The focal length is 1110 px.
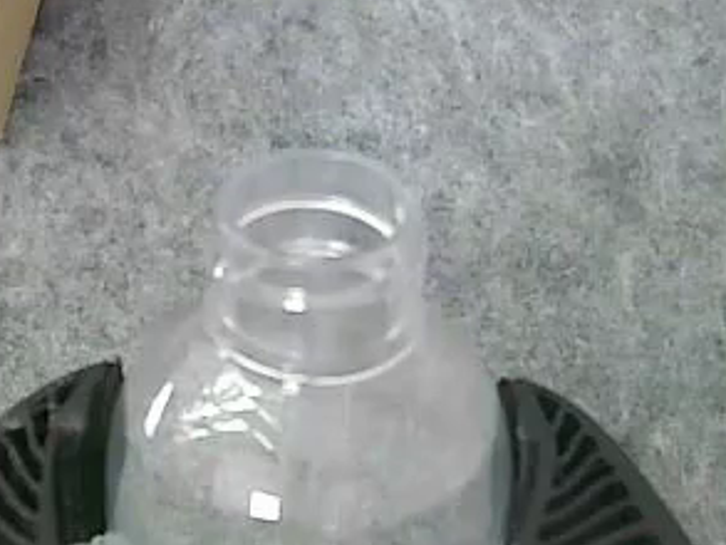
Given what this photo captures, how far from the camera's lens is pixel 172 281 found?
21.5 centimetres

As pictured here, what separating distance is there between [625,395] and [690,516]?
25 millimetres

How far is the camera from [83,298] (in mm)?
212

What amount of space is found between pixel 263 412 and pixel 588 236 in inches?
4.56

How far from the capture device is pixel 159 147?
0.221 metres

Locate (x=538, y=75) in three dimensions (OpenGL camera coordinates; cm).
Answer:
(3.7, 4.2, -23.7)

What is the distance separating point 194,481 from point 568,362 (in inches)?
4.36

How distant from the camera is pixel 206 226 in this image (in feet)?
0.716

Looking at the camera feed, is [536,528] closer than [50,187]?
Yes

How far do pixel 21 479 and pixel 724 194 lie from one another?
17.1 centimetres

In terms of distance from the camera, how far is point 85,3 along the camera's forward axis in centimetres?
22.5

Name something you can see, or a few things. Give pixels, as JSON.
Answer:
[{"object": "clear bottle", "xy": [308, 454]}]

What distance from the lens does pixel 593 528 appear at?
0.358 ft

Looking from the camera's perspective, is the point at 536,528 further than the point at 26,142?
No

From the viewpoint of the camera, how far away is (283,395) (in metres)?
0.133

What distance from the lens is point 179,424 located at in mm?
132

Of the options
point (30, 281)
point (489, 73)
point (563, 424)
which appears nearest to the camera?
point (563, 424)

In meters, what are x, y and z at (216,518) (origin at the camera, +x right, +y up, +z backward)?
(-0.017, -0.029, -0.130)
